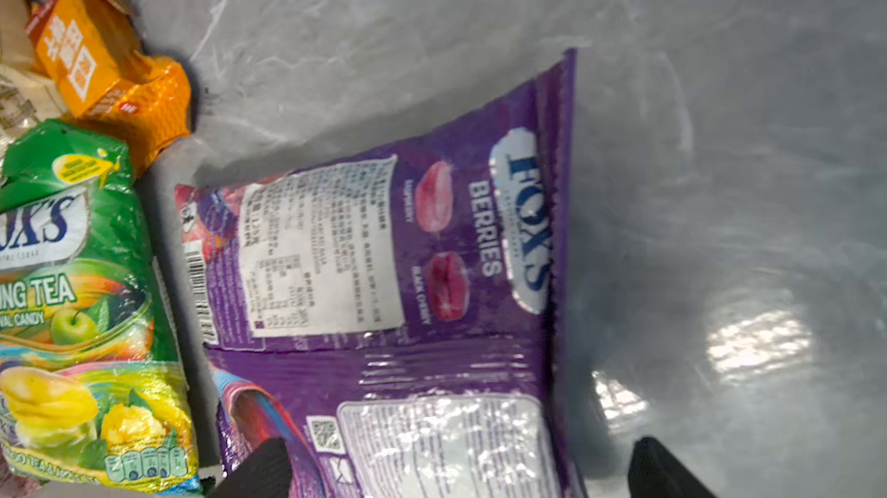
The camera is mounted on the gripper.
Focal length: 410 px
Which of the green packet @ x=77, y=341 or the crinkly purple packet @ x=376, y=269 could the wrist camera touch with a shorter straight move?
the crinkly purple packet

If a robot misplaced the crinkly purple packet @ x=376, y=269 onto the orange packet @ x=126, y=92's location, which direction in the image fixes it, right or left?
right

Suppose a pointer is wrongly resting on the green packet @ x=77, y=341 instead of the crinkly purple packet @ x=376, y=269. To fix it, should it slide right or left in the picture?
right

